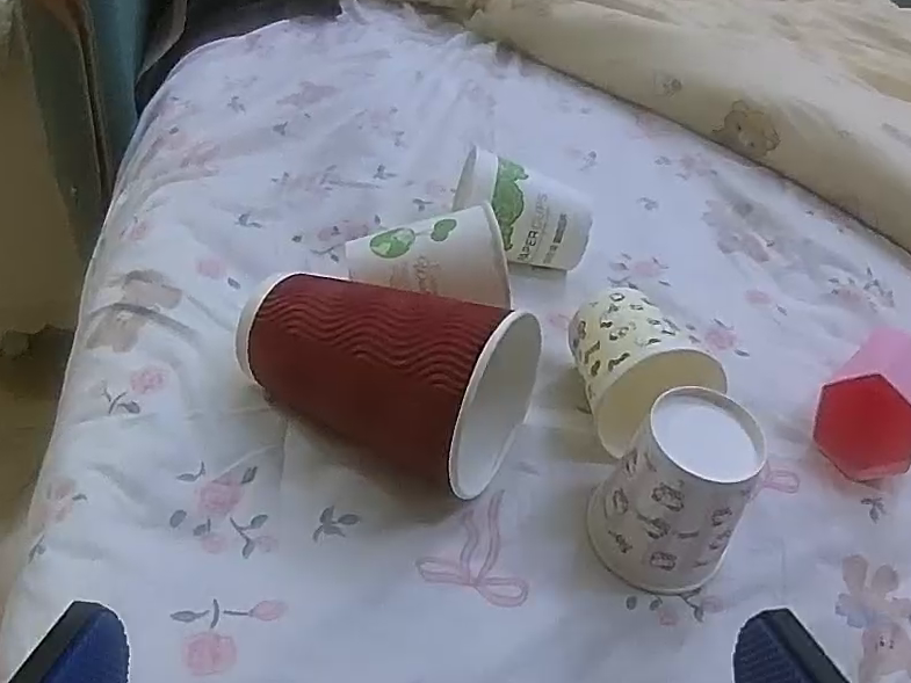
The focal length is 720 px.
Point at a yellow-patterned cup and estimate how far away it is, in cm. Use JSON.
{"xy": [638, 360], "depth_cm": 31.3}
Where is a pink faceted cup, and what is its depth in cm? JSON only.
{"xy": [872, 406], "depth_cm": 33.2}
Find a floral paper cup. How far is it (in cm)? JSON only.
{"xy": [675, 493], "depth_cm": 26.8}
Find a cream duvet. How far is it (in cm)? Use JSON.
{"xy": [832, 44], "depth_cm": 74.1}
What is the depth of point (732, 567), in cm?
30.9
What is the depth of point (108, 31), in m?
0.475
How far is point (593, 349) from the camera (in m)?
0.344
